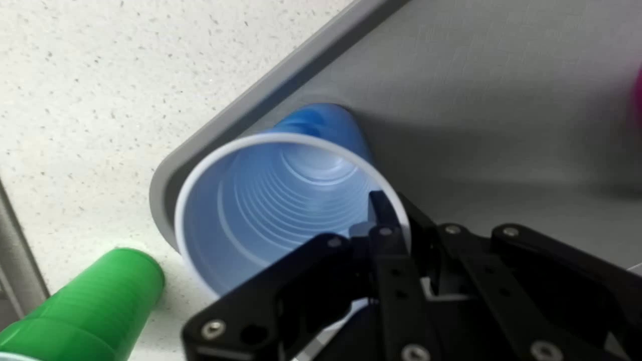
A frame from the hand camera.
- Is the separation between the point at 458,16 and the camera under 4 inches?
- no
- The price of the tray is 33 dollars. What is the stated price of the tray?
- 33 dollars
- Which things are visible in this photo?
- The photo shows a blue cup, a green cup, a grey tray, a speckled pale surface, a black gripper and part of a pink object at the right edge.
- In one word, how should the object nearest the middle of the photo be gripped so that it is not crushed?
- Gently
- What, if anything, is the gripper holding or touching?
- The gripper appears to be holding the blue cup by its rim.
